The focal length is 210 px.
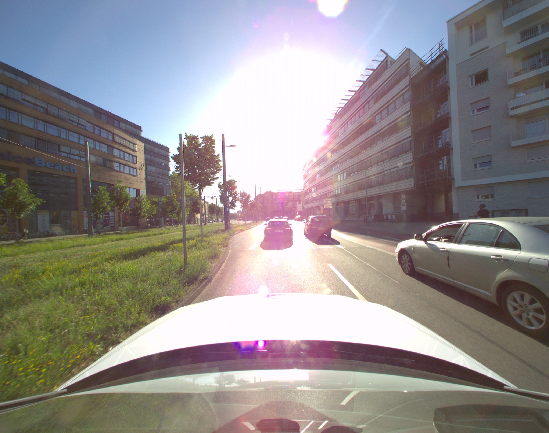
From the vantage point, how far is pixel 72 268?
261 inches

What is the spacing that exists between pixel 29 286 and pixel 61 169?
149 ft

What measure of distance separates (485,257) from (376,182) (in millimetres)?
33543

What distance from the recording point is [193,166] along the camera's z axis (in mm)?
10379

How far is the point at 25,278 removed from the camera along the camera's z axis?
5.65 meters

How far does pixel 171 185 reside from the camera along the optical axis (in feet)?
245

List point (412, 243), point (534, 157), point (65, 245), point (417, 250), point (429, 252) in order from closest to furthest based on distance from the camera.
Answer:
1. point (429, 252)
2. point (417, 250)
3. point (412, 243)
4. point (65, 245)
5. point (534, 157)

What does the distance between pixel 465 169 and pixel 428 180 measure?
3476 millimetres

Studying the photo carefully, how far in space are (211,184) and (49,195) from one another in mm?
41442

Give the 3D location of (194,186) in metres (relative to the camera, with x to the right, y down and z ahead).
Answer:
(-4.68, -1.57, 11.40)

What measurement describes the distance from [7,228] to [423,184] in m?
57.7

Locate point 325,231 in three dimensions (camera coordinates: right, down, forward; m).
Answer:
(3.29, 1.15, 14.38)

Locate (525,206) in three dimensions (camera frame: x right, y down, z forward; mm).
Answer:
(22333, -809, 18551)

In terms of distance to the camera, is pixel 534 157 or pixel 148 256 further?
pixel 534 157

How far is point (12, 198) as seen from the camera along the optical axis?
23032 mm

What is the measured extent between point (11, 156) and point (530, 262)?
165ft

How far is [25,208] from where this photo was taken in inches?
913

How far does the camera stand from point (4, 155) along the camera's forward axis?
28845mm

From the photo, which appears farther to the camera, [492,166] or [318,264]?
[492,166]

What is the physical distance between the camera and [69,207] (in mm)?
36727

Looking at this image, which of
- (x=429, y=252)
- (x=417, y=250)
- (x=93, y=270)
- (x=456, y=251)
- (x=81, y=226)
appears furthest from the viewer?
(x=81, y=226)

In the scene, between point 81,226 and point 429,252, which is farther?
point 81,226

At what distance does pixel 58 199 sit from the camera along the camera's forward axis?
1388 inches
